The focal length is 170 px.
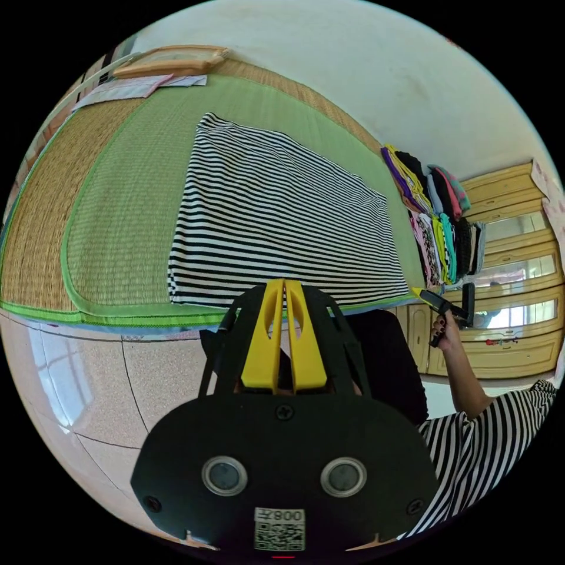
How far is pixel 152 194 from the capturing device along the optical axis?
8.80 inches

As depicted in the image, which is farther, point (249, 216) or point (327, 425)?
point (249, 216)

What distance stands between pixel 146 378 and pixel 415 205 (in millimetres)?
2139

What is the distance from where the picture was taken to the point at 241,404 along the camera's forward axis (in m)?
0.049

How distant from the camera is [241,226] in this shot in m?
0.300

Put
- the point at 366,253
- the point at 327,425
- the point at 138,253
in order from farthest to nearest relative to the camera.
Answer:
1. the point at 366,253
2. the point at 138,253
3. the point at 327,425

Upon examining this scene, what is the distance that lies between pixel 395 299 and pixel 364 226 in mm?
311

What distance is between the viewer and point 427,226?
868 mm

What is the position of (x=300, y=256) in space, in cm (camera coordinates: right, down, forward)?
(3.6, -6.9, 36.0)

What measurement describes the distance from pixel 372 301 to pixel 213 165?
57.0 centimetres

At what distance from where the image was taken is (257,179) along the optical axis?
331 mm

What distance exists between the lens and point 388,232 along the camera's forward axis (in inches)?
24.69

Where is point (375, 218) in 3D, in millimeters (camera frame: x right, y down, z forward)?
(374, -284, 582)

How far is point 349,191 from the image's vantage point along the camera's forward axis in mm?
520

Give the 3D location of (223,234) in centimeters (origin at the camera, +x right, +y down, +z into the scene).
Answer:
(-11.0, -9.7, 28.0)

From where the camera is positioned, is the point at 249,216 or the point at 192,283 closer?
the point at 192,283

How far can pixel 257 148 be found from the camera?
13.46 inches

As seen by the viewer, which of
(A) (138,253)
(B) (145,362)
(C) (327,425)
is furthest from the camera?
(B) (145,362)

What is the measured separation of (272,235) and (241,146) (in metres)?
0.263

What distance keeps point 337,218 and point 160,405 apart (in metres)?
1.347

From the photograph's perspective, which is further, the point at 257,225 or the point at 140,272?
the point at 257,225

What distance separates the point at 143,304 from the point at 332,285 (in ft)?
1.314

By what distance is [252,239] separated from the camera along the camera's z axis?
309 millimetres
